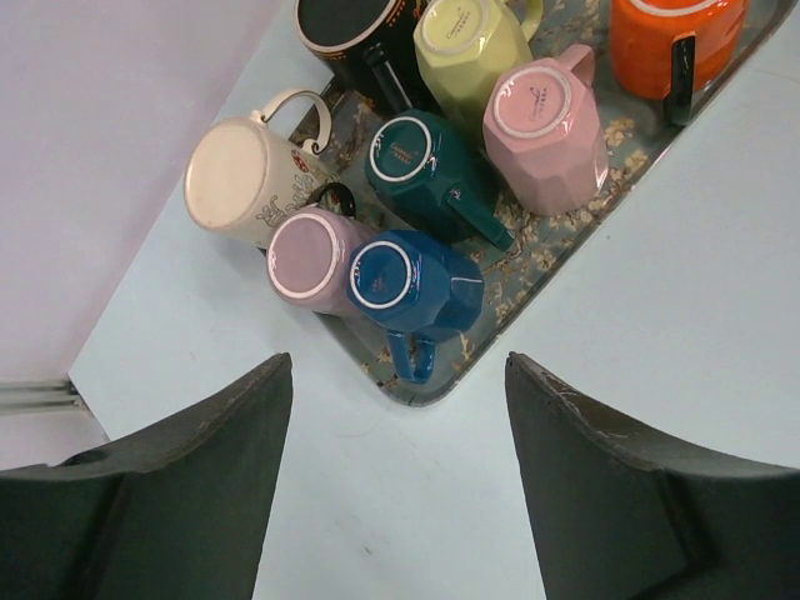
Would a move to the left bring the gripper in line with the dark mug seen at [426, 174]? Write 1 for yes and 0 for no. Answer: 0
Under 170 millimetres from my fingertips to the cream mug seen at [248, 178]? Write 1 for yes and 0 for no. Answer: 0
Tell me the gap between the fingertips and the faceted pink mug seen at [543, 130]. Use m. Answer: 0.212 metres from the fingertips.
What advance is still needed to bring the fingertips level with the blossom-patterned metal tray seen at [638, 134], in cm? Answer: The blossom-patterned metal tray seen at [638, 134] is 26.2 centimetres ahead.
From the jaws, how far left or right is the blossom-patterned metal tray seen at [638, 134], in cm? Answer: I'd say 18.6 centimetres right.
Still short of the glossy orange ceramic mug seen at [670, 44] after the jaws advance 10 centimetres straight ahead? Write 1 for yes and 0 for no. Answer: 1
